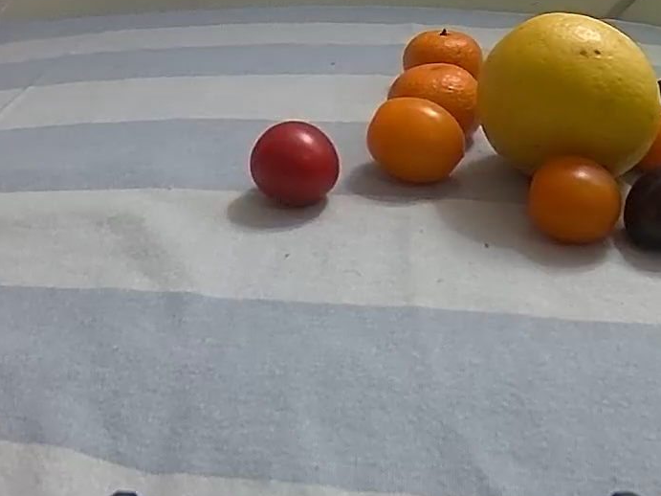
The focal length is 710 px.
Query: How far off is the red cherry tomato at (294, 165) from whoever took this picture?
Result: 22.9 centimetres from the camera.
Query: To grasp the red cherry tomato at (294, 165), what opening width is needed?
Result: 3.0 centimetres wide.
